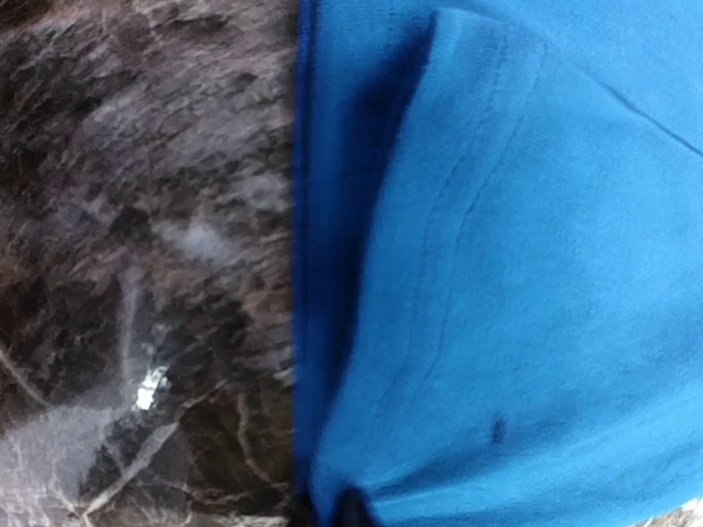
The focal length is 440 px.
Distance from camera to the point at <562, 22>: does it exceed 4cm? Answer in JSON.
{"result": true}

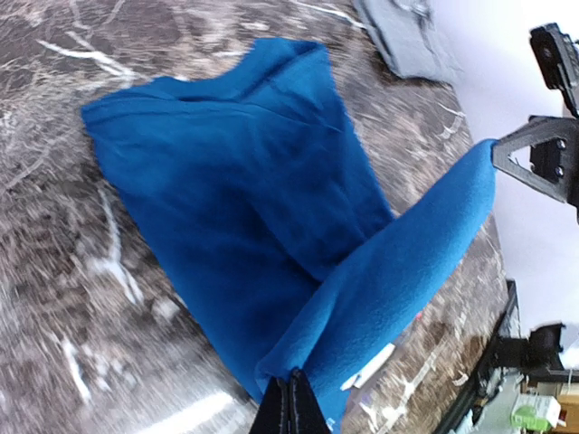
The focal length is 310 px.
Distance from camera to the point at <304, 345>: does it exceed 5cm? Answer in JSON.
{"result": true}

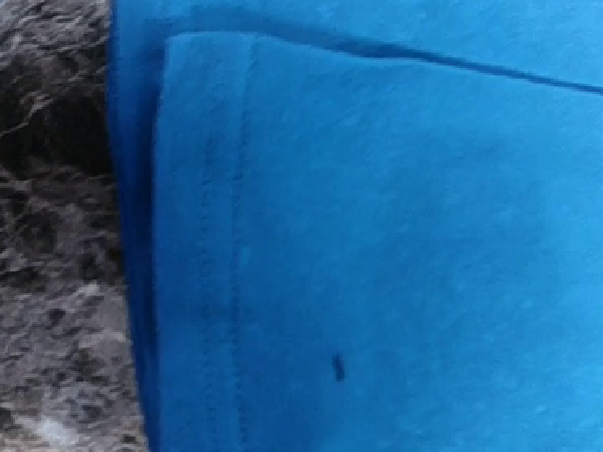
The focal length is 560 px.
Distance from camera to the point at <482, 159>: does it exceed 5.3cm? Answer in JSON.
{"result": true}

